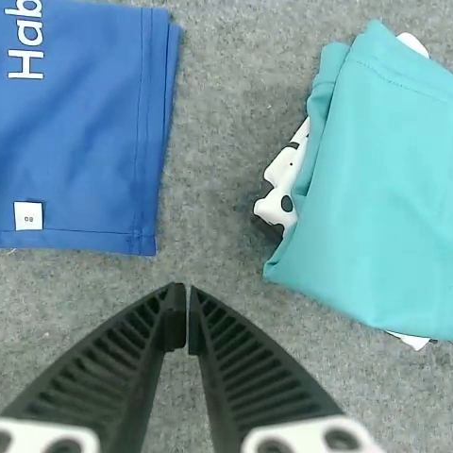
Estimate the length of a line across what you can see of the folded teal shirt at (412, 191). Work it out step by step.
Actual size: about 16.1 cm
Opposite edges: (377, 328), (444, 69)
Apparent size = sqrt((444 - 377)^2 + (328 - 69)^2) = 268 px
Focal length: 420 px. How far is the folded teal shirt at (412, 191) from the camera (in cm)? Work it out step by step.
Distance from the camera = focal length * actual size / apparent size = 420 * 16.1 / 268 = 25.2 cm
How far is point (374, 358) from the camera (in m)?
0.30
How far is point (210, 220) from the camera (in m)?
0.28
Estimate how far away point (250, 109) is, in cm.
29.2
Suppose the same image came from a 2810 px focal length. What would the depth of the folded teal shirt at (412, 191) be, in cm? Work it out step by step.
Distance from the camera = focal length * actual size / apparent size = 2810 * 16.1 / 268 = 168.8 cm
